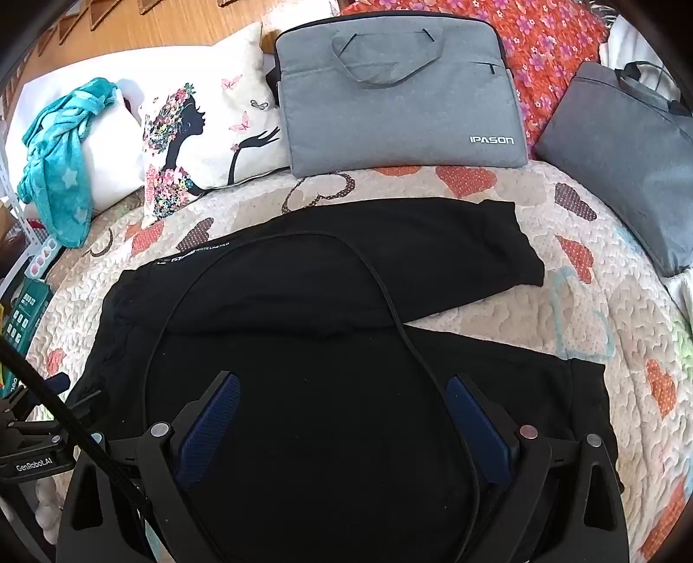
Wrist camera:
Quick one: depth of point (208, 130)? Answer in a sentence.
The camera is 13.9 inches from point (208, 130).
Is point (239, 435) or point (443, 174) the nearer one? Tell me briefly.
Point (239, 435), I think.
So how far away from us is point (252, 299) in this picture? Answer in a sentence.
Point (252, 299) sits about 8.4 inches away.
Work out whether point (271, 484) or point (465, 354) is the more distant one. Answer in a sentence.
That's point (465, 354).
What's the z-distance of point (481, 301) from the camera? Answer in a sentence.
That's 7.5 inches.
